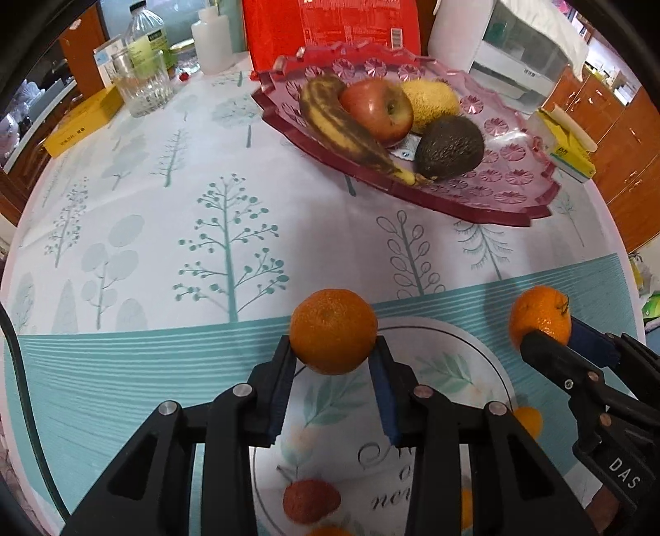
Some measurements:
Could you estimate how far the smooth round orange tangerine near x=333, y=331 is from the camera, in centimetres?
10.1

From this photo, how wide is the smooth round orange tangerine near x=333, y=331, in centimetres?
3.8

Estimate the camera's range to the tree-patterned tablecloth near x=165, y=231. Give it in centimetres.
17.4

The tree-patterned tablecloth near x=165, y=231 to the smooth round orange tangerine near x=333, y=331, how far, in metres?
0.164

